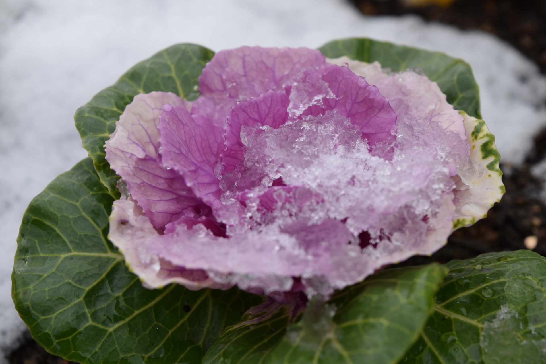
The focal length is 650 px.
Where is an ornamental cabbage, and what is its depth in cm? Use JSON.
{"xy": [293, 175], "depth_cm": 22.0}
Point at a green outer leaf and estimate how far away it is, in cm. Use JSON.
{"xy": [344, 332], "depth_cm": 20.6}
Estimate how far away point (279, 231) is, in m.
0.22
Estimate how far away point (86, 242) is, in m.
0.26
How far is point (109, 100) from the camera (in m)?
0.28
